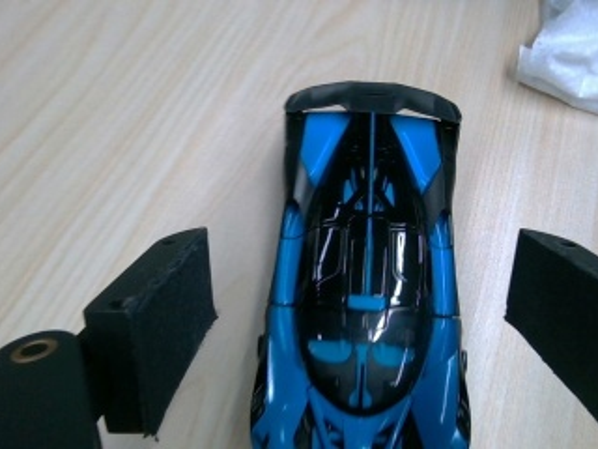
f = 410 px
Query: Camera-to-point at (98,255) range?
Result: Around 17.3 cm.
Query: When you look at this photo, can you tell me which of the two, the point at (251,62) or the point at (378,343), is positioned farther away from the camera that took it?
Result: The point at (251,62).
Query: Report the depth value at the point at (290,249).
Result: Around 14.3 cm.
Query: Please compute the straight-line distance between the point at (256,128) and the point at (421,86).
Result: Around 8.5 cm.
